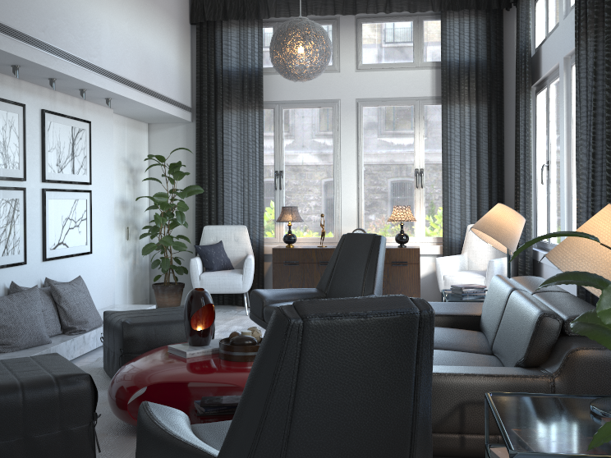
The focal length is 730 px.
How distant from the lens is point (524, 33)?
6.36 metres

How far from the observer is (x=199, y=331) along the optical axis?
3.56 metres

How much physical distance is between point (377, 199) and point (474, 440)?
16.1 ft

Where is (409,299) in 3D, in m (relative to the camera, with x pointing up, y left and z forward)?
(-0.16, -0.24, 1.67)

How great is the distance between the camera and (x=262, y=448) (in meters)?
1.62

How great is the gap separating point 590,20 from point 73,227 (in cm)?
393

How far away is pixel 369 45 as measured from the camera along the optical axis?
23.9ft

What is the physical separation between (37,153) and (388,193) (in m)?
3.51

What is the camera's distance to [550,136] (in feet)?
19.7

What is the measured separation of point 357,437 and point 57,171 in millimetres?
4287

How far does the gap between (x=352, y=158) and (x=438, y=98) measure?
1.04 m

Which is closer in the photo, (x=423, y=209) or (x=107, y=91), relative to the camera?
(x=107, y=91)

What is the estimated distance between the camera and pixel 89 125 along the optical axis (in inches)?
232

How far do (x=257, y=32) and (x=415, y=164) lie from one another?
209 cm

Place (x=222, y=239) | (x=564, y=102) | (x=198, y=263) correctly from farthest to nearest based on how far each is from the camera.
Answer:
1. (x=222, y=239)
2. (x=198, y=263)
3. (x=564, y=102)

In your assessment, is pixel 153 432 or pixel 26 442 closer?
pixel 153 432

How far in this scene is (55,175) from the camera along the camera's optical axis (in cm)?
534

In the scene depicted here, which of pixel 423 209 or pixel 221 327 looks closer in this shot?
pixel 221 327

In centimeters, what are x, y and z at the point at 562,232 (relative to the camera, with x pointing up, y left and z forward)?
(-1, -46, 132)

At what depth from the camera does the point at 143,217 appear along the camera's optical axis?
7.48m

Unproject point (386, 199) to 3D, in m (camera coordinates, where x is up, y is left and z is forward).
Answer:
(0.30, -0.81, 7.32)

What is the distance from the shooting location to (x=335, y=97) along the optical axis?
733 centimetres

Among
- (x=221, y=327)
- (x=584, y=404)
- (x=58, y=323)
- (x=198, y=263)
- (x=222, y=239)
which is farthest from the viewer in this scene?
(x=222, y=239)
